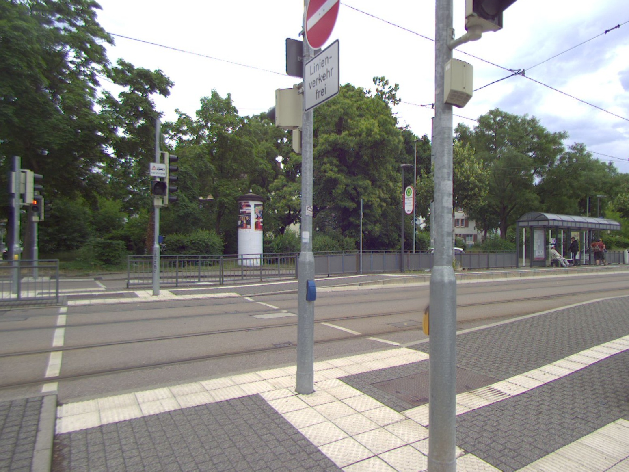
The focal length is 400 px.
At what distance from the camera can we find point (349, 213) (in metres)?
26.3

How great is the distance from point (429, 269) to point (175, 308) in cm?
731

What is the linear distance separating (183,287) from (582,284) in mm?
13412

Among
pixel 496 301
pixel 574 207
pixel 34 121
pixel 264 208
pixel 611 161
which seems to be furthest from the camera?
pixel 574 207

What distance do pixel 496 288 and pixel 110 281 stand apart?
42.5ft

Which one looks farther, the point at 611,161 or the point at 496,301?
the point at 611,161

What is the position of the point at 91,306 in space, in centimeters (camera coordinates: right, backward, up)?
(-473, -865, -144)

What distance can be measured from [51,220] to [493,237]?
1410 inches

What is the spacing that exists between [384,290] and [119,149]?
554 inches

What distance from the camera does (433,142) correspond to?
2351 mm

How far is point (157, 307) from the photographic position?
8709 millimetres

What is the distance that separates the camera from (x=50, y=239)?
27814mm

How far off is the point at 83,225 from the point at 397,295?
1080 inches

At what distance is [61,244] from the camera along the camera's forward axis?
2810 centimetres

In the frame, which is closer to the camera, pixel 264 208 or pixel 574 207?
pixel 264 208

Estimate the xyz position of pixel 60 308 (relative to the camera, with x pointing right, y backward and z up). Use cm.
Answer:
(-536, -862, -146)

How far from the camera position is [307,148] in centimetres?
386

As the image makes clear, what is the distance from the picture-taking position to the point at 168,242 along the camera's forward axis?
21.2 m

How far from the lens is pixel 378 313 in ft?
26.8

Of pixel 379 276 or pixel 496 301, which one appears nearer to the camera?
pixel 496 301

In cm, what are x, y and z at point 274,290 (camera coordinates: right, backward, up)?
(-112, -1137, -148)

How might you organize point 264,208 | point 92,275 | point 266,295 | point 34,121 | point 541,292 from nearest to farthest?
point 266,295 < point 541,292 < point 34,121 < point 92,275 < point 264,208

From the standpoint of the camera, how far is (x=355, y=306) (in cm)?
891
